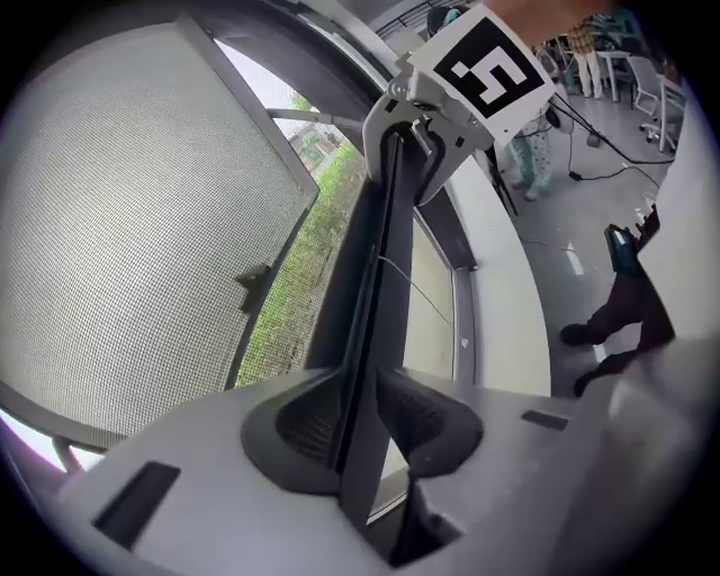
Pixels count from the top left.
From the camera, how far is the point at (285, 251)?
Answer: About 41 centimeters.
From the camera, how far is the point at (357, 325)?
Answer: About 12 centimeters.
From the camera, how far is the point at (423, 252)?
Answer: About 71 centimeters.
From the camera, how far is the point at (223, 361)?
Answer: About 29 centimeters.
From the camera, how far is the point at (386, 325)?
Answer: About 13 centimeters.
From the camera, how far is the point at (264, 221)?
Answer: About 40 centimeters.
